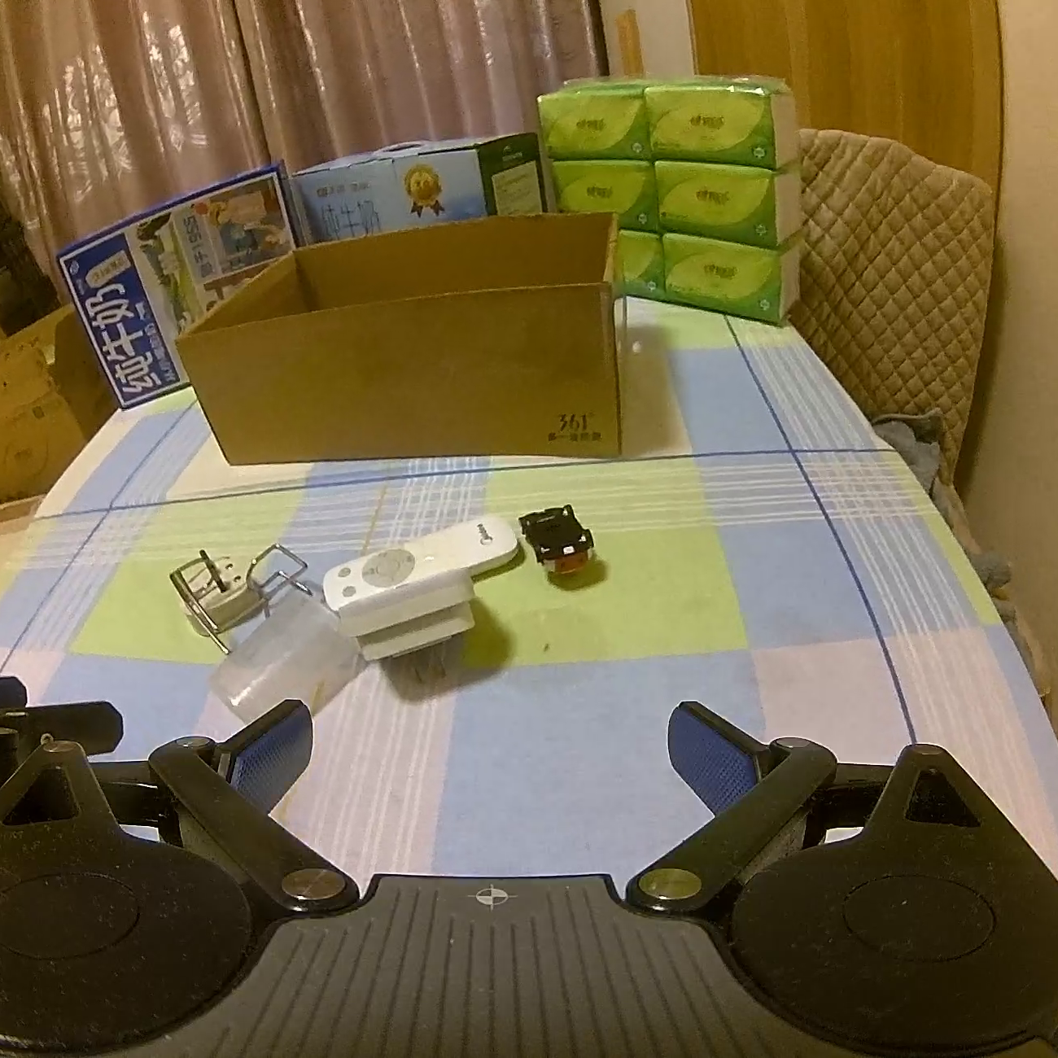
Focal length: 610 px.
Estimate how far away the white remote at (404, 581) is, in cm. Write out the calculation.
True size ~ 11.2 cm
Edge pixels: (328, 607), (518, 543)
Apparent size = sqrt((518 - 328)**2 + (607 - 543)**2) = 200 px
Distance = focal length * true size / apparent size = 610 * 11.2 / 200 = 34.2 cm
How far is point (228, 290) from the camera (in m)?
0.581
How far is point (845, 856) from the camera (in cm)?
5.5
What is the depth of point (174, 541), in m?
0.430
